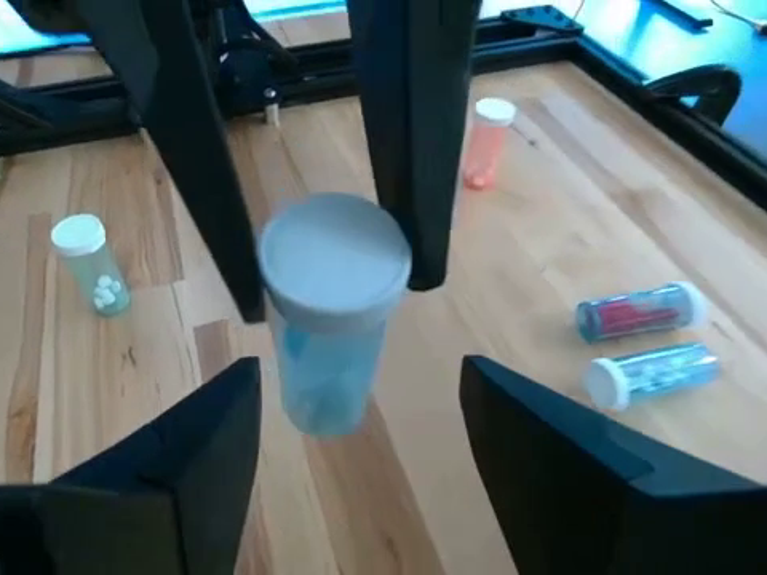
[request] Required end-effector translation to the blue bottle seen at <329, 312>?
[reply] left 0.009 m / up 0.023 m / back 0.019 m
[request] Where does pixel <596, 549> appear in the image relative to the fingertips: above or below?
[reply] below
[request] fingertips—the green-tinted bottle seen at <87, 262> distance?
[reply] about 0.224 m
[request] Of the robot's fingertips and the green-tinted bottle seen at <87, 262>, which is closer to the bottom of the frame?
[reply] the robot's fingertips
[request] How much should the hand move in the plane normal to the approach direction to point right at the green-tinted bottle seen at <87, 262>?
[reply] left 0.139 m / down 0.030 m
